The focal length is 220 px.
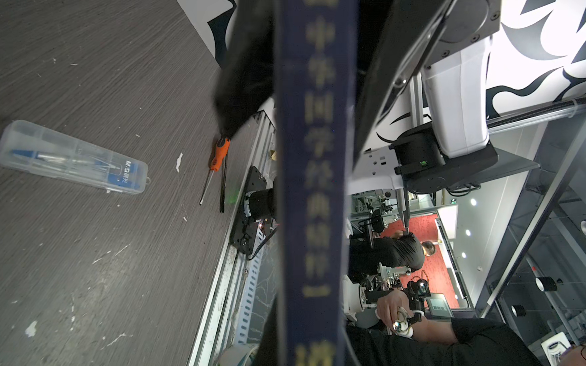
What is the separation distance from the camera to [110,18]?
0.324 metres

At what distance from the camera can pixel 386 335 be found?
0.067 metres

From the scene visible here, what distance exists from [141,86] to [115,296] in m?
0.278

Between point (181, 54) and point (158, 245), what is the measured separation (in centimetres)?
34.1

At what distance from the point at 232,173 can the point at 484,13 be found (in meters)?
0.468

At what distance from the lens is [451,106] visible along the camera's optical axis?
0.817 feet

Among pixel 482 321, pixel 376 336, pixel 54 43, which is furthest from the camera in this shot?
pixel 482 321

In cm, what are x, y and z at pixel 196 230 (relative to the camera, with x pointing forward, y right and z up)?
(39.6, -16.7, -7.6)

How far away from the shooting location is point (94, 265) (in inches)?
10.29

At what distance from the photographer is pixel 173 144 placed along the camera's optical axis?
0.385 m

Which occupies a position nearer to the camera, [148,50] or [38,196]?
[38,196]

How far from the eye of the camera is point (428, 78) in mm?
227

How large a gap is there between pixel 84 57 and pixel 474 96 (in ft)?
1.554

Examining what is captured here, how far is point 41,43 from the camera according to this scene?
0.251 metres

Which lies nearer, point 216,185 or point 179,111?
point 179,111

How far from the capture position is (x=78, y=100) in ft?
0.896

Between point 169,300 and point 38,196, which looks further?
point 169,300

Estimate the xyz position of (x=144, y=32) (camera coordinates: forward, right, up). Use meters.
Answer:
(0.372, -0.250, 0.237)

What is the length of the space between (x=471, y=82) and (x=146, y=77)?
0.450 meters

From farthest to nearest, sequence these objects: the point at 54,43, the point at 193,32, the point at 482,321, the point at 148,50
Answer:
the point at 482,321
the point at 193,32
the point at 148,50
the point at 54,43

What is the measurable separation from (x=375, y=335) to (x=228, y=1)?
63.6cm

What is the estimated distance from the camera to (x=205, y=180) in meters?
0.437

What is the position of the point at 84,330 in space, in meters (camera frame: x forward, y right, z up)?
(0.246, -0.215, -0.142)
